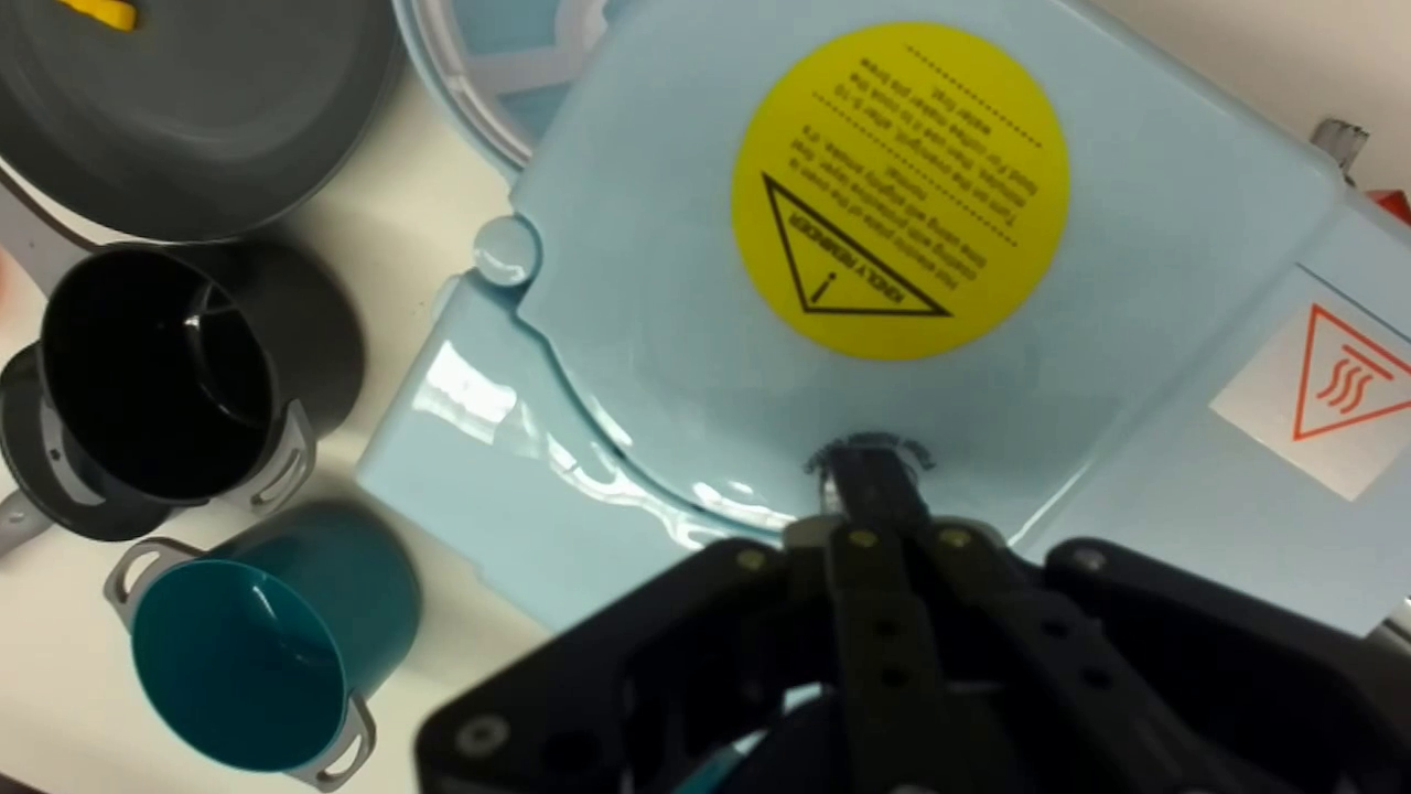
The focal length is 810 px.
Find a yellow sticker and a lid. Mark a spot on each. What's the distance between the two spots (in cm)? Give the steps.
Yellow sticker: at (902, 190), depth ≈ 16.0 cm
Lid: at (904, 389), depth ≈ 17.0 cm
Offset in the image plane ≈ 3.9 cm
Depth offset = 17.0 - 16.0 = 1.0 cm
Distance = √(offset in the image plane² + depth offset²) = √(3.9² + 1.0²) = 4.0 cm
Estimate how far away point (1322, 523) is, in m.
0.170
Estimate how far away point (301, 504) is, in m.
0.439
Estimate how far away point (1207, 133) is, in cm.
15.0
